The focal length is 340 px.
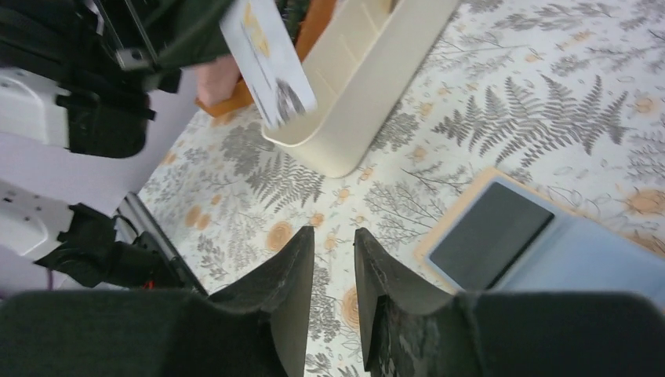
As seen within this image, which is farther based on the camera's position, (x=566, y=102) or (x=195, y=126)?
(x=195, y=126)

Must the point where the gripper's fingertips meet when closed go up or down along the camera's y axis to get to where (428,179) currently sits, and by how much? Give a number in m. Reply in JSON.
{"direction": "up", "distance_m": 0.031}

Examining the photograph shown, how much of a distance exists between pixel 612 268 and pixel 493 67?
0.225 m

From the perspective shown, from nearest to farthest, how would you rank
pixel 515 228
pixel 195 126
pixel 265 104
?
pixel 265 104 → pixel 515 228 → pixel 195 126

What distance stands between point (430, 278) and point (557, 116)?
0.577ft

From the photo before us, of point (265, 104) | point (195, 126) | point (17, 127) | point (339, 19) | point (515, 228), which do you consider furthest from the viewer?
point (195, 126)

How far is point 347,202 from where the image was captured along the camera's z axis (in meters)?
0.377

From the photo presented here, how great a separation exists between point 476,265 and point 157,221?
0.563 meters

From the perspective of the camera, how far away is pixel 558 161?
0.270 metres

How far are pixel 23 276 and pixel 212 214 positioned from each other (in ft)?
1.592

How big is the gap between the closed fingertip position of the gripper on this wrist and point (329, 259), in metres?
0.212

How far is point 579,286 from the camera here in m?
0.215

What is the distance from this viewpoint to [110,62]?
11.47 inches

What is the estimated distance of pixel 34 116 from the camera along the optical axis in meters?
0.279

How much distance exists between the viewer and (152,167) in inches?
30.50

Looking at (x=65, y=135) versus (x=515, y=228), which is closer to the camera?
(x=515, y=228)

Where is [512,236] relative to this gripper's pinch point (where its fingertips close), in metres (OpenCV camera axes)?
(0.135, 0.015, 0.107)

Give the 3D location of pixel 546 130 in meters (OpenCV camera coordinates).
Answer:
(0.180, -0.053, 0.288)

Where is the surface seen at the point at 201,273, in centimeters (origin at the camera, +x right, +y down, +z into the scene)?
(-18.6, 11.3, 46.9)

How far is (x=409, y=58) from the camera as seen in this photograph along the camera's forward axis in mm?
388

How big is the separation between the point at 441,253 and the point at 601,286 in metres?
0.106

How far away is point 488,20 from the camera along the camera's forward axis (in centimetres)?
38.4

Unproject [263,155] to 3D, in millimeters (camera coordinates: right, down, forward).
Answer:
(-109, -56, 516)

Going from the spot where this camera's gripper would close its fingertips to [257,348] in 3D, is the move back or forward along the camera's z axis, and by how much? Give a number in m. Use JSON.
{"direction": "back", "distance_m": 0.095}

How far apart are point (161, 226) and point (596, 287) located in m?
0.611

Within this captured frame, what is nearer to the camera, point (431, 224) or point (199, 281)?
point (431, 224)

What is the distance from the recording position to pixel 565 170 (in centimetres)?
26.4
